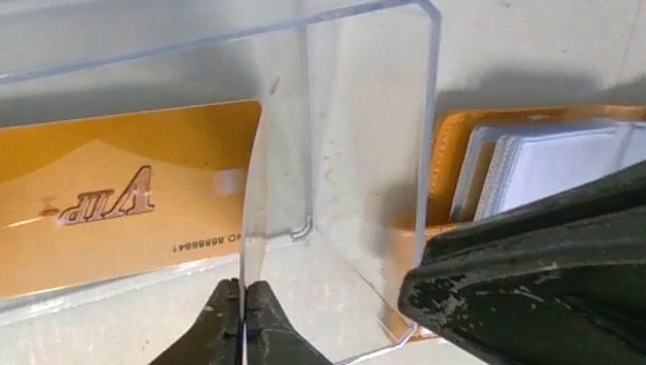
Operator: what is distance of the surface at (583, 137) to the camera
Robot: 238 mm
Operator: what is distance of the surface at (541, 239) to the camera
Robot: 117 mm
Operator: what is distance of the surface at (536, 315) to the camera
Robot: 120 mm
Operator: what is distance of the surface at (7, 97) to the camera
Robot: 151 mm
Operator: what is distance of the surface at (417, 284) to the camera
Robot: 133 mm
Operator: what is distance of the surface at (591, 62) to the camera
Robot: 246 mm
